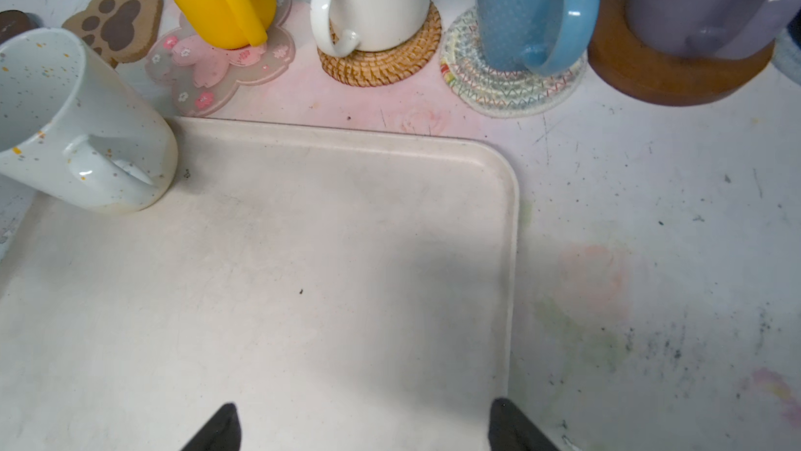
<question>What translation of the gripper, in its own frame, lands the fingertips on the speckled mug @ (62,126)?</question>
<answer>0.168 meters left, 0.053 meters up, 0.125 meters forward.</answer>
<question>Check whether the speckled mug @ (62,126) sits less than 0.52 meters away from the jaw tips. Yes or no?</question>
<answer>Yes.</answer>
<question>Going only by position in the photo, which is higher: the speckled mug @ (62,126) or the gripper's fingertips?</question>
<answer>The speckled mug @ (62,126).</answer>
